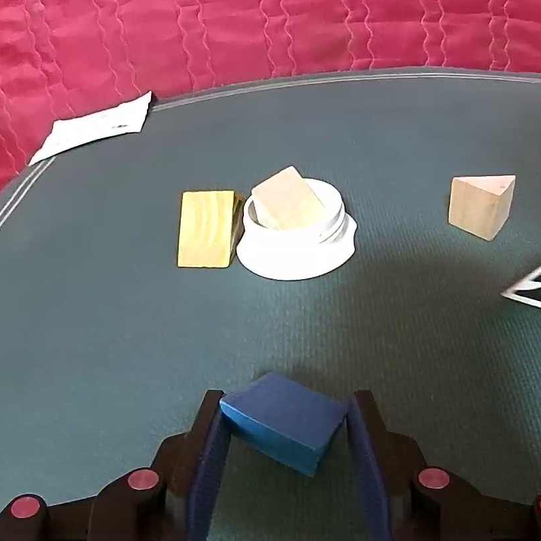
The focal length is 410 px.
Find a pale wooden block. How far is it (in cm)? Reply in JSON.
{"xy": [288, 205], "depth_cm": 20.2}
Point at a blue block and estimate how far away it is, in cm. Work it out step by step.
Pixel: (284, 429)
Edge pixels: (231, 392), (330, 443)
Size in pixels = √((330 − 231)² + (443 − 392)²) = 111 px
Real size ≈ 3.0 cm
Distance = focal length × real size ÷ size in pixels = 410 × 3.0 ÷ 111 = 11.1 cm
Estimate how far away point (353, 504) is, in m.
0.12
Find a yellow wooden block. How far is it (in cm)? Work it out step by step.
Pixel: (209, 228)
Edge pixels: (205, 267), (210, 190)
Size in pixels = √((210 − 205)² + (267 − 190)²) = 77 px
Real size ≈ 4.2 cm
Distance = focal length × real size ÷ size in pixels = 410 × 4.2 ÷ 77 = 22.4 cm
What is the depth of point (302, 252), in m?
0.20
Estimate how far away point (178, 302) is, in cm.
19.8
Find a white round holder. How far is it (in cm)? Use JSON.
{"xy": [297, 243], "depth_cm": 19.3}
